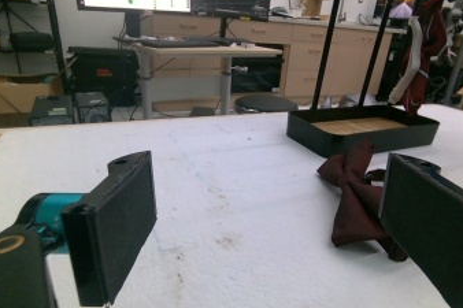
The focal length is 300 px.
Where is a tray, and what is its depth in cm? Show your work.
Position in the image: (404, 129)
Edges: (288, 135), (438, 125)
Apparent size = sqrt((438 - 288)^2 + (135 - 125)^2) = 150 px
Actual size: about 20.1 cm
Depth = focal length * actual size / apparent size = 300 * 20.1 / 150 = 40.2 cm
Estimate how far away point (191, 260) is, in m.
0.182
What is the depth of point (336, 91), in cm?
315.9
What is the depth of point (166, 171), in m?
0.283
